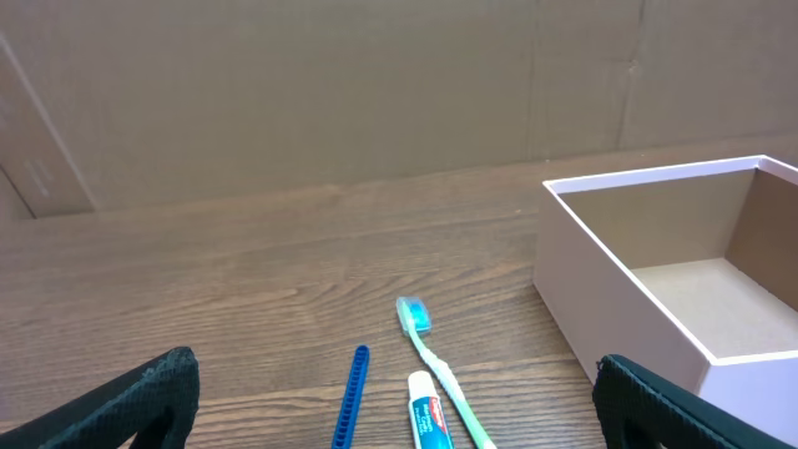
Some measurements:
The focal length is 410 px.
Operator: From the camera's perspective, does the hand sit right or left of the toothbrush located at [414, 318]? Return JSON.
Robot: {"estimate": "left"}
Operator: To put the toothpaste tube located at [428, 422] at the toothbrush located at [414, 318], which way in the frame must it move? Answer with up or down. Return JSON.
Robot: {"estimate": "up"}
Operator: Tell me: which way should the gripper move sideways to avoid the toothpaste tube located at [428, 422], left or right? Return JSON.
Robot: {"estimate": "left"}
